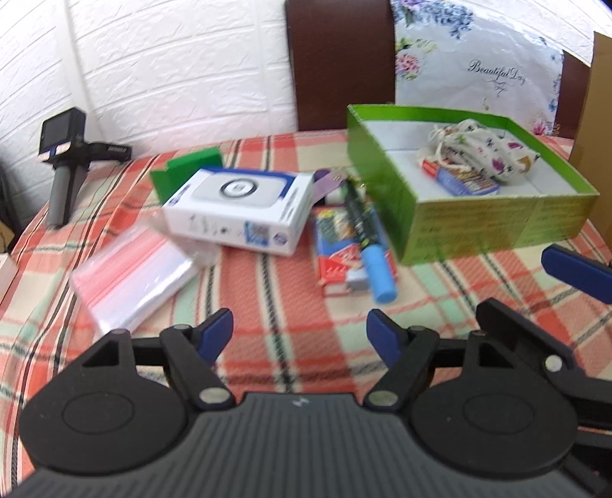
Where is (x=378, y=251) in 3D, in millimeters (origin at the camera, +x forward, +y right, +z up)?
(198, 57, -3)

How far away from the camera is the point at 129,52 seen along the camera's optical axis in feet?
1.07

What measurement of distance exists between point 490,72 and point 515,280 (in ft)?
1.44

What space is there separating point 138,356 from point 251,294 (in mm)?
138

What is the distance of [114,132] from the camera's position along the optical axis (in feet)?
1.38

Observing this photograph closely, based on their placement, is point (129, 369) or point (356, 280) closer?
point (129, 369)

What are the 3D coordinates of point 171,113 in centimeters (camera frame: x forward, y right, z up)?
(42.1, -21.8, 23.2)

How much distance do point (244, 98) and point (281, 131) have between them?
8.8 cm

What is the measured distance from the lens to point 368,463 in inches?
1.60

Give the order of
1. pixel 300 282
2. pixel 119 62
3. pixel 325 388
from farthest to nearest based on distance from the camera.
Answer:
pixel 119 62 → pixel 300 282 → pixel 325 388

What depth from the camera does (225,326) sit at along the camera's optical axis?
12.7 cm

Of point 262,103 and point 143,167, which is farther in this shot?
point 262,103

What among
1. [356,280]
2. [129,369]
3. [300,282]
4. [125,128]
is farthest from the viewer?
[125,128]

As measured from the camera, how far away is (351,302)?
0.21m

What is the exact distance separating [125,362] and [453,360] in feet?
0.35

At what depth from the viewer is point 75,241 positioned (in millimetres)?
284

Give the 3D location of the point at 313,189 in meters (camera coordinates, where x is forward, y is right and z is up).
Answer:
(0.256, 0.014, 0.053)

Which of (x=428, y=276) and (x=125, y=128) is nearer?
(x=428, y=276)

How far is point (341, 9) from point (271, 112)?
8.50 inches

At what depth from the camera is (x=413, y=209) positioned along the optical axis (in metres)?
0.19

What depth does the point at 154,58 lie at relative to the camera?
0.35 m

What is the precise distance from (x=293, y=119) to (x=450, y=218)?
1.166 ft

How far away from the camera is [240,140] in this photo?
0.45 metres
